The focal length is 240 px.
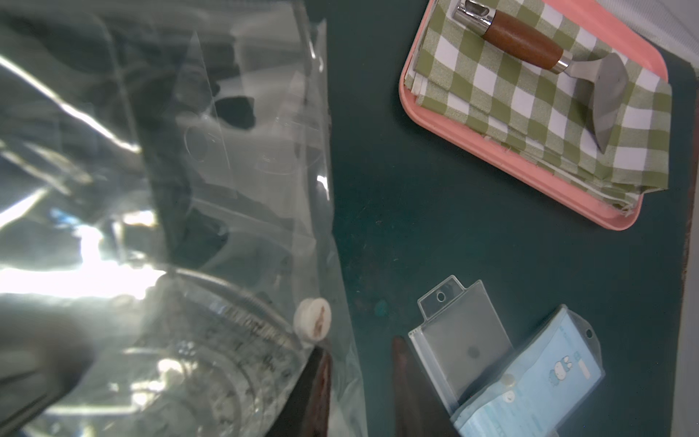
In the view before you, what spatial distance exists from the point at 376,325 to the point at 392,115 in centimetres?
18.6

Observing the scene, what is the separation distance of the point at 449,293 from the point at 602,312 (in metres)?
0.196

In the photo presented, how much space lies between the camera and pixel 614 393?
0.904ft

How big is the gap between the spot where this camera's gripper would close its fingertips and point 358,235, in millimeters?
134

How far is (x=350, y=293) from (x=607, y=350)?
30.4 centimetres

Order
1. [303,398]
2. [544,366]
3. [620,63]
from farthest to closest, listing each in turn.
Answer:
[620,63]
[544,366]
[303,398]

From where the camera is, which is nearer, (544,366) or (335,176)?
(335,176)

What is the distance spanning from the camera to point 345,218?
223 millimetres

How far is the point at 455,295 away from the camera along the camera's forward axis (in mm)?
242

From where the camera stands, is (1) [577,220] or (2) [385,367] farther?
(1) [577,220]

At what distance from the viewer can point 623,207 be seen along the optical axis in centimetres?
27.9

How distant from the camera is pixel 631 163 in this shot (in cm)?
27.5

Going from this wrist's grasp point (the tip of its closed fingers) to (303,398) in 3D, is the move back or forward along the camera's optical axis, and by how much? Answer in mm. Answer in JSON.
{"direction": "back", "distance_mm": 29}

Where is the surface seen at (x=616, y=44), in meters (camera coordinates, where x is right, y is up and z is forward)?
(0.302, 0.184, 0.285)

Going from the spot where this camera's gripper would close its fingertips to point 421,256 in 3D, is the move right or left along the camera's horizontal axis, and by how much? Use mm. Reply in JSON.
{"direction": "right", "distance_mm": 61}

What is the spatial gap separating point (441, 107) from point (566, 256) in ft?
0.689

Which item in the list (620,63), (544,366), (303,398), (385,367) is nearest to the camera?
(303,398)

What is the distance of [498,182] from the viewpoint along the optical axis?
26.1cm

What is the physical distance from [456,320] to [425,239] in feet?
0.263

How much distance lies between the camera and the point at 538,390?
0.244m

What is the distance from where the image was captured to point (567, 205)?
0.871 feet

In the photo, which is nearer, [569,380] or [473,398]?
[473,398]

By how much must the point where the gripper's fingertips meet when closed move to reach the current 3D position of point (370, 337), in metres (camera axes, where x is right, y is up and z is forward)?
(0.010, -0.054, 0.126)

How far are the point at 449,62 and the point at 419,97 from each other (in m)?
0.047

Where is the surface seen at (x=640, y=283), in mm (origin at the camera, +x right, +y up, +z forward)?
(341, -80, 295)

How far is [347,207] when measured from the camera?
225mm

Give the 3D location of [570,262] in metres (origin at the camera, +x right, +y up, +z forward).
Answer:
(0.238, -0.052, 0.274)
